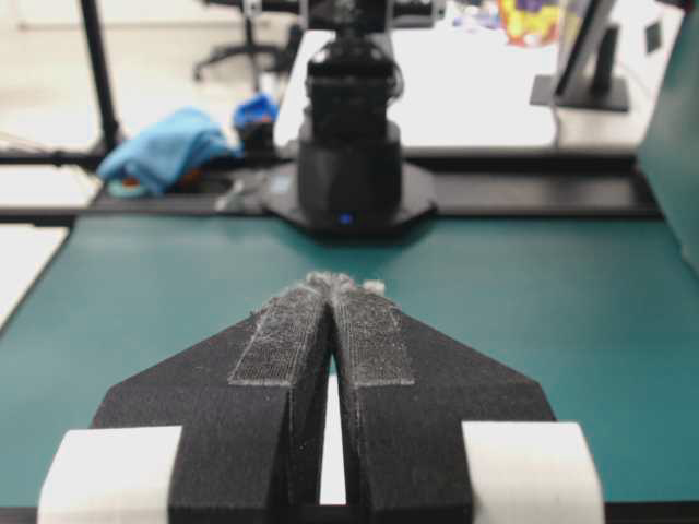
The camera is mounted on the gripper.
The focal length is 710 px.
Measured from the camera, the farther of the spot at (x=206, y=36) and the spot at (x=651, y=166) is the spot at (x=206, y=36).
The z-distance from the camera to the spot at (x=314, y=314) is 13cm.
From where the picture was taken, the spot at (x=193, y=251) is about 76cm away.
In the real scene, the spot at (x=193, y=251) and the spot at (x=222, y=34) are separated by 418cm, point to point.
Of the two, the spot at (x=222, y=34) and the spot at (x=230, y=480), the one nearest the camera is the spot at (x=230, y=480).
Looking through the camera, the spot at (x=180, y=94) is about 355cm away.
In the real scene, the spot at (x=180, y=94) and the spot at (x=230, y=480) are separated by 368cm, point to point.
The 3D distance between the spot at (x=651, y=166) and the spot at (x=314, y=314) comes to 82cm.
